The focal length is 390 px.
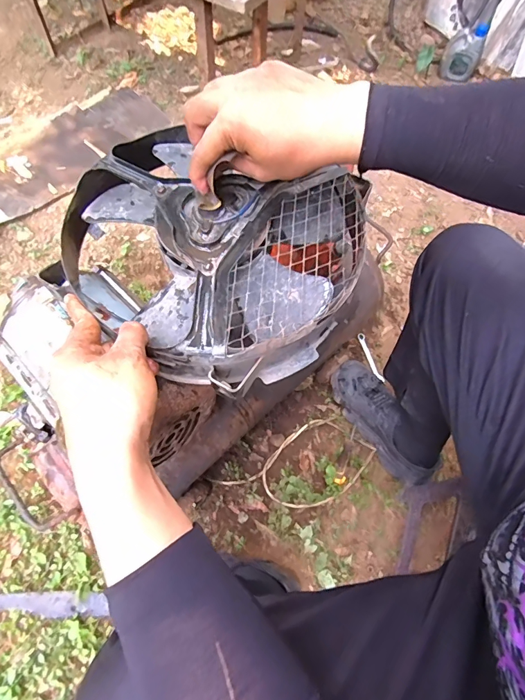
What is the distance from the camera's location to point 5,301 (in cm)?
94.8

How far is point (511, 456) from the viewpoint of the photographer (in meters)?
0.432

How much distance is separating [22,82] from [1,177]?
446 mm

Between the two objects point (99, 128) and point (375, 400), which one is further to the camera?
point (99, 128)

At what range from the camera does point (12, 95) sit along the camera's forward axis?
4.142ft

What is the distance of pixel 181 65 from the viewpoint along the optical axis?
4.590 feet

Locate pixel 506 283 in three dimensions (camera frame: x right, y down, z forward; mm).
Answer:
(296, -81, 468)

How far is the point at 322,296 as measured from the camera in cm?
35.6

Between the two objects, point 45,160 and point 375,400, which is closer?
point 375,400

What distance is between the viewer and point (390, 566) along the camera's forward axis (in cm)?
74.1

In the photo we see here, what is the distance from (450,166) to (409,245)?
87.3 centimetres

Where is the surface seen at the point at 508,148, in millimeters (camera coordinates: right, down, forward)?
(180, -147, 282)

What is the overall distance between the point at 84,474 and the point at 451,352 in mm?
453

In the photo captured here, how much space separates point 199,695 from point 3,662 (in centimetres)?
65.9

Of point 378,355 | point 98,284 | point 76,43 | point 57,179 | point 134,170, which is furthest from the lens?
point 76,43

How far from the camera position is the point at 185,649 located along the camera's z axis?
0.210 meters

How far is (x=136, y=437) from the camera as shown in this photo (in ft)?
0.845

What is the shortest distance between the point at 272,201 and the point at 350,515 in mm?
647

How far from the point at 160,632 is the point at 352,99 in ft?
1.238

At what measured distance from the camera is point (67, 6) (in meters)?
1.463

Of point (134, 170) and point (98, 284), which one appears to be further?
point (98, 284)

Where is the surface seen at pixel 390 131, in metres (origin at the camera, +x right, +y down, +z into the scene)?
(0.096, -0.164, 0.290)

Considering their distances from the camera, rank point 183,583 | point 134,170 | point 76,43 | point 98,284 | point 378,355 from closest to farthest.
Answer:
point 183,583
point 134,170
point 98,284
point 378,355
point 76,43
